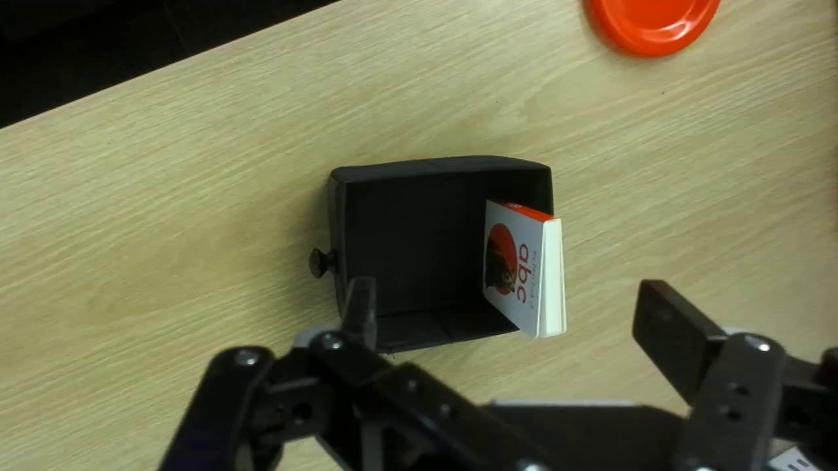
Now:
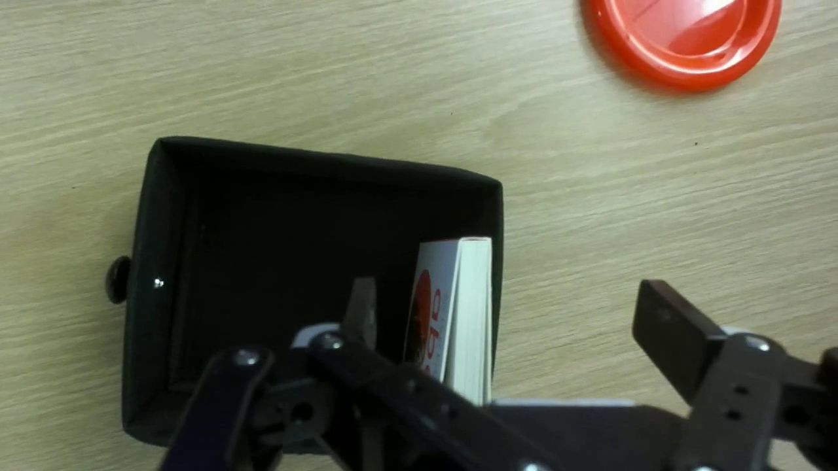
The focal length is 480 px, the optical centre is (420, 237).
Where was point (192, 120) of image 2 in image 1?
[320, 140]
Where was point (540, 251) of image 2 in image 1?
[561, 188]
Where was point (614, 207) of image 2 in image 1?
[608, 149]
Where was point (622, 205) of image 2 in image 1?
[614, 147]
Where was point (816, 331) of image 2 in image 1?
[734, 208]
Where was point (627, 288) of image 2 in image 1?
[617, 202]
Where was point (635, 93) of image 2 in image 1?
[621, 62]
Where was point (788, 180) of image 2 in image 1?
[723, 108]
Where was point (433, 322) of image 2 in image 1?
[523, 262]
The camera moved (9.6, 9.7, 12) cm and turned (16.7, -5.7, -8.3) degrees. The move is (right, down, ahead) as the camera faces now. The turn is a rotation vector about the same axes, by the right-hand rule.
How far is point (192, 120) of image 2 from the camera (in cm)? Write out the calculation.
Match in image 1: (320, 140)
Lens distortion: small
Corrected for the turn = (320, 140) rotated by (-16.7, 5.7, 8.3) degrees = (375, 272)
Disparity in x = 375 - 192 = 183 px
Pixels from centre = 375 - 420 = -45 px
Depth = (focal length * move right - pixels from centre * move ahead) / disparity = (480 * 9.6 - (-45) * 12) / 183 = (4608 - (-540)) / 183 = 5148 / 183 = 28.1 cm
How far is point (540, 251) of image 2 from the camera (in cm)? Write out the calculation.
Match in image 1: (561, 188)
Lens distortion: small
Corrected for the turn = (561, 188) rotated by (-16.7, 5.7, 8.3) degrees = (614, 356)
Disparity in y = 356 - 251 = 105 px
Pixels from centre = 356 - 237 = 119 px
Depth = (focal length * move down - pixels from centre * move ahead) / disparity = (480 * 9.7 - 119 * 12) / 105 = (4656 - 1428) / 105 = 3228 / 105 = 30.7 cm
